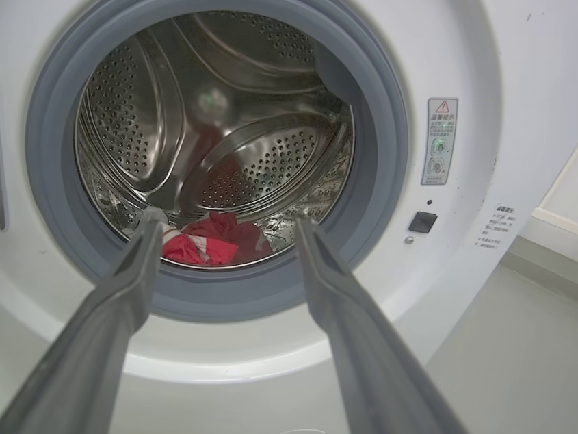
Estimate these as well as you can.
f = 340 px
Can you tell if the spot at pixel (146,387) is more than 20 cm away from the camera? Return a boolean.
true
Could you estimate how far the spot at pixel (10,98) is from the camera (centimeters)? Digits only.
23.0
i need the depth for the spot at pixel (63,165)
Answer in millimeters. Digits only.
272
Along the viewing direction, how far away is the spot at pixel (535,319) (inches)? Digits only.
48.7
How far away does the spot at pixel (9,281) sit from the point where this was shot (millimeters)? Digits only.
304
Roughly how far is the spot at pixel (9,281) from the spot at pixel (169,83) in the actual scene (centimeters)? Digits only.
42.7
